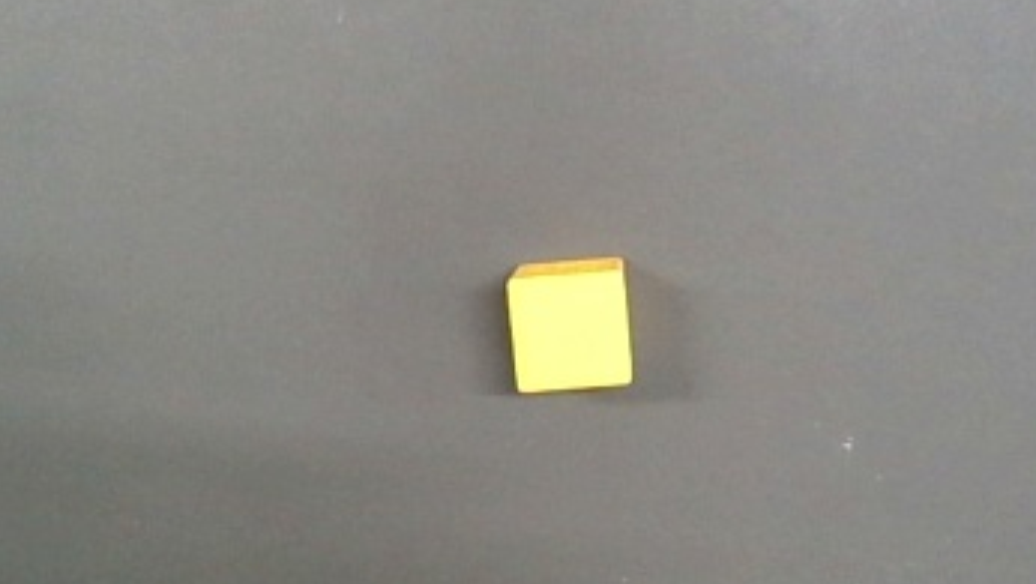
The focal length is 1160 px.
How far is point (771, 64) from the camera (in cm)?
52.6
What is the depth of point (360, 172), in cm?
54.2
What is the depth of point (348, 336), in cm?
55.6
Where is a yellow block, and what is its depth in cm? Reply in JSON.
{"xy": [567, 306], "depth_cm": 50.0}
